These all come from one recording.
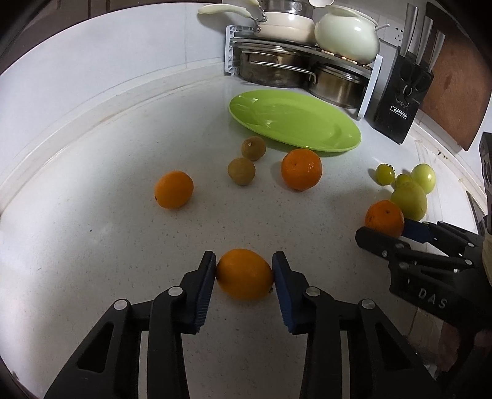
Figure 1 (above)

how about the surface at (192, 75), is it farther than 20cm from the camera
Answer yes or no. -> Yes.
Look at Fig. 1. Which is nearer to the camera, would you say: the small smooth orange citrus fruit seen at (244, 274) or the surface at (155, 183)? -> That's the small smooth orange citrus fruit seen at (244, 274).
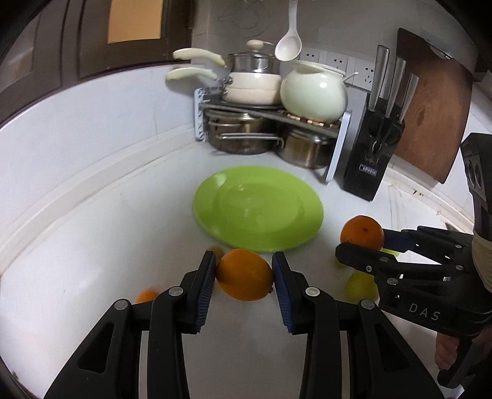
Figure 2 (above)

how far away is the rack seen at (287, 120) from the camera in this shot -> Its depth is about 36.1cm.
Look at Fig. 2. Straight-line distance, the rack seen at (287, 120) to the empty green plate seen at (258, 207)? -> Just about 20.1cm.
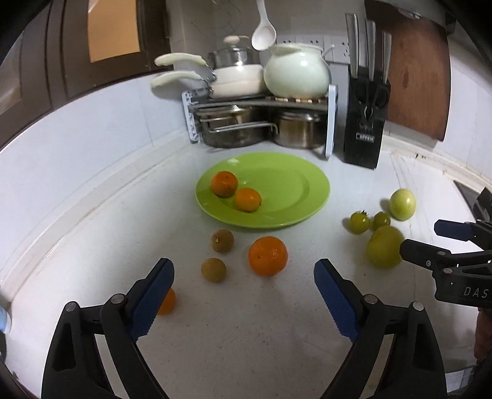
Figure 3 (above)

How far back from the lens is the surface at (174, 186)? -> It's roughly 36.2cm from the lens.
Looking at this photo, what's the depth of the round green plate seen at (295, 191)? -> Maybe 30.0cm.
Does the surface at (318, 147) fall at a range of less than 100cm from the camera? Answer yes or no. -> Yes.
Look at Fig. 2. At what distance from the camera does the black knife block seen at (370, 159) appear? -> 32.9cm or so.
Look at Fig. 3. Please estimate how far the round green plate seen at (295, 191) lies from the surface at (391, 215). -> I'd say 17.1cm.
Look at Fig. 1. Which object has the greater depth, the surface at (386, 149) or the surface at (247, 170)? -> The surface at (386, 149) is the farther one.
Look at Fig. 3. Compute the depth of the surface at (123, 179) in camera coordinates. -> The camera is 38.6cm from the surface at (123, 179).
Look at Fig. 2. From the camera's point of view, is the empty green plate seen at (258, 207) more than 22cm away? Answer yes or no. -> Yes.
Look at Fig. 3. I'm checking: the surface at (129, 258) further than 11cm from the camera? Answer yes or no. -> Yes.
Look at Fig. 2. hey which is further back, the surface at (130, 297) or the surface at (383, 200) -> Looks like the surface at (383, 200).
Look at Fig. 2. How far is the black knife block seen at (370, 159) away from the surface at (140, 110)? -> About 53.8cm apart.
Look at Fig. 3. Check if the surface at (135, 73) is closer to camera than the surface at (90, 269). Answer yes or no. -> No.
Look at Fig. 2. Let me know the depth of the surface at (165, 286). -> The depth is 20.6cm.
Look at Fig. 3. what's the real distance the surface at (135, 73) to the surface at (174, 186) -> The distance is about 37.3cm.
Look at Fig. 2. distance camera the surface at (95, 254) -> That's 22.1cm.
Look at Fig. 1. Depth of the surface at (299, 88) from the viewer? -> Estimated at 43.4cm.
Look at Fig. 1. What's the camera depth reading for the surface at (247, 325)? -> Approximately 11.0cm.
